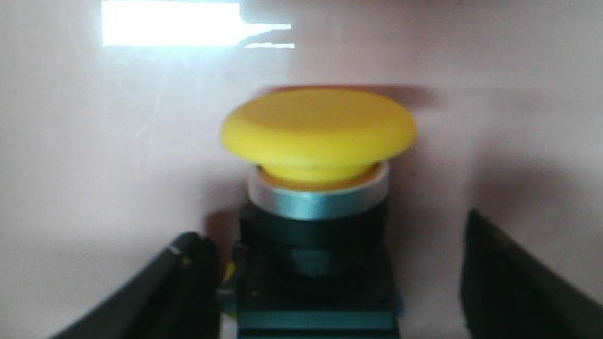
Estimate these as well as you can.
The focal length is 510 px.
real length of the button?
0.038 m
What depth would a depth sensor at the camera report for the button?
0.091 m
